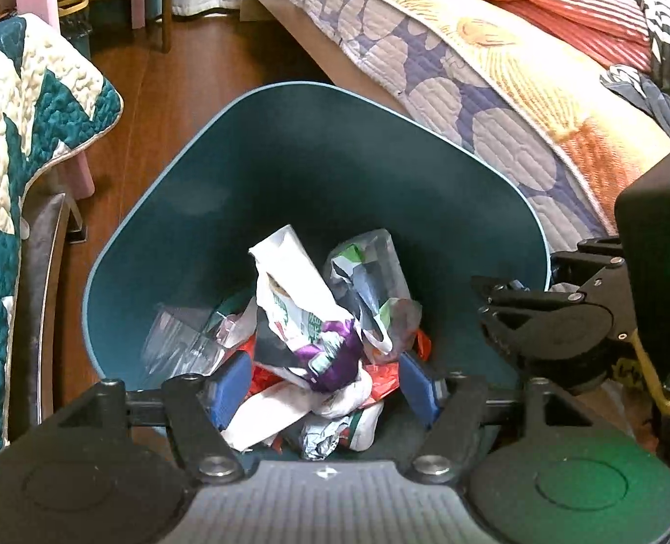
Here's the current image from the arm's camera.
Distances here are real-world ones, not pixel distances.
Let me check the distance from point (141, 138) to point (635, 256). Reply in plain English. It's about 33.0 in.
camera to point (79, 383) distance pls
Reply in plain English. I'd say 14.7 in.
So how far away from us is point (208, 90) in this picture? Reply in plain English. Around 33.3 in.
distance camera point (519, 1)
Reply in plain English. Depth: 17.4 in.
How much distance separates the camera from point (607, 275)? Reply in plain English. 5.7 in, roughly.
